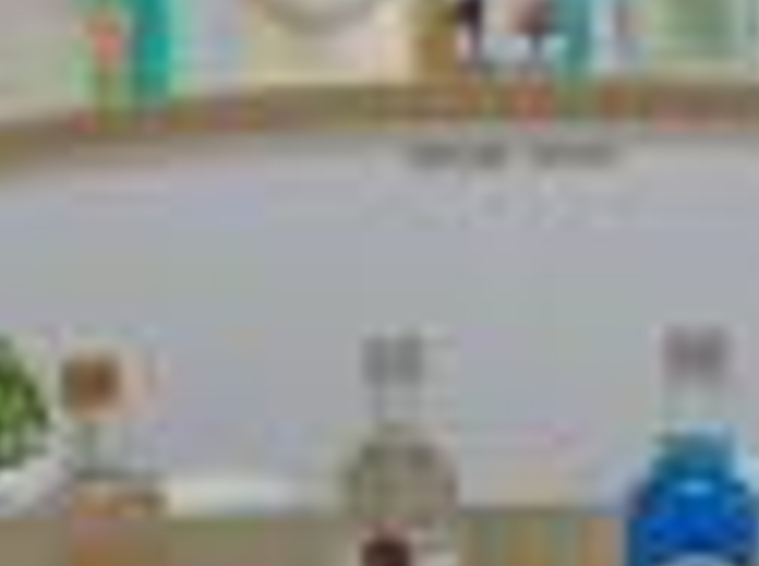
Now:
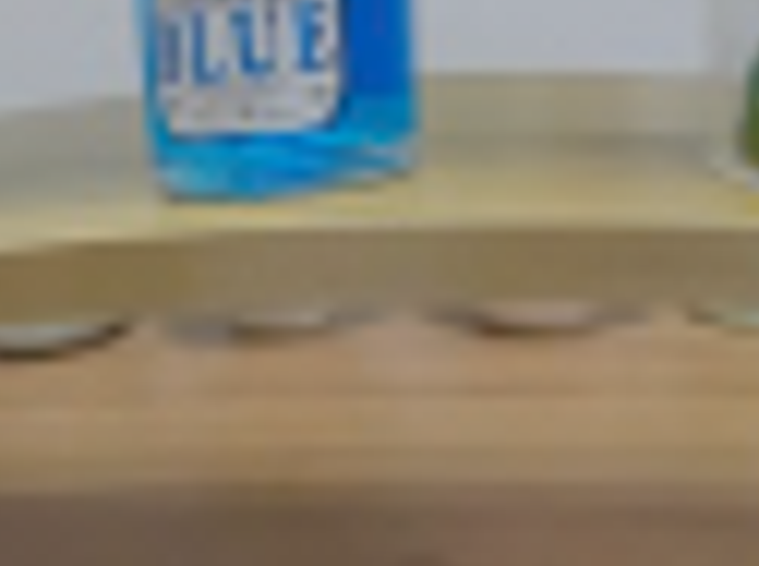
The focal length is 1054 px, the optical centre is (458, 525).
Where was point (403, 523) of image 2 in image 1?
out of view
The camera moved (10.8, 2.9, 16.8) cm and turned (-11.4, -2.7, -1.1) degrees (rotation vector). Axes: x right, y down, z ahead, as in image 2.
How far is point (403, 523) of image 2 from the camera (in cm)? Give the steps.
In image 1: out of view, so can't triangulate
Estimated depth ≈ 38.2 cm
